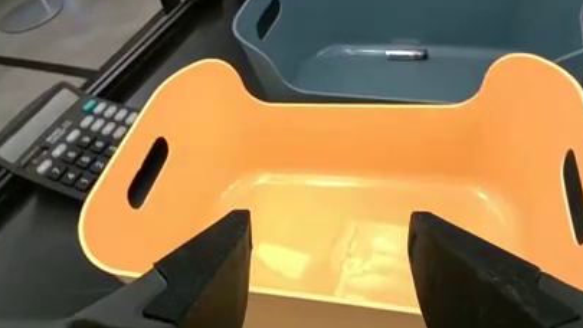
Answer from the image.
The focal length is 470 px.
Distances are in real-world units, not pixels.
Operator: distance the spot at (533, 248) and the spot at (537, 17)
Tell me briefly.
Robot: Around 27.9 cm, point to point.
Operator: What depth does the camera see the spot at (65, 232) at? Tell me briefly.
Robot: Looks like 46.0 cm.
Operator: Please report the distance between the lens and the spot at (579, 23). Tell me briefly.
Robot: Approximately 43.2 cm.
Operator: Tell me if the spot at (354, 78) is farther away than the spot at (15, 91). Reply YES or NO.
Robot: NO
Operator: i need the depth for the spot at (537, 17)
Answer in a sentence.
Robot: It's about 48.9 cm away.
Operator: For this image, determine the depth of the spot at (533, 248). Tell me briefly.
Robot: Depth: 33.3 cm.
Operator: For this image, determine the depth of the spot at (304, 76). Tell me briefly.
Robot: 56.5 cm from the camera.
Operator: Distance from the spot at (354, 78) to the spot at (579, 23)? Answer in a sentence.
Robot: That's roughly 22.8 cm.
